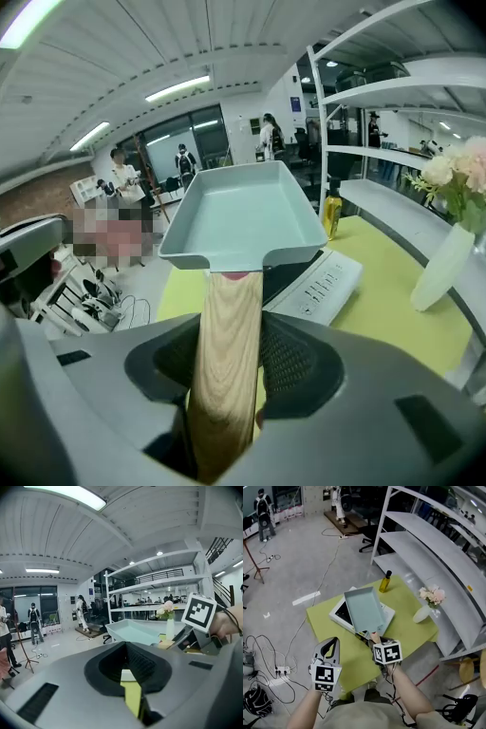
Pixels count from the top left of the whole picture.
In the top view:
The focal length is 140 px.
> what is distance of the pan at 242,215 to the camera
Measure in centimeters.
17.6 cm.
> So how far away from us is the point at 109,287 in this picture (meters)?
1.269 m.
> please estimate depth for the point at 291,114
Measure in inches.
126.0 in.
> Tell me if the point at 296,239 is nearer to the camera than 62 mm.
No.
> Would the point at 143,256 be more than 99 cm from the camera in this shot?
Yes.
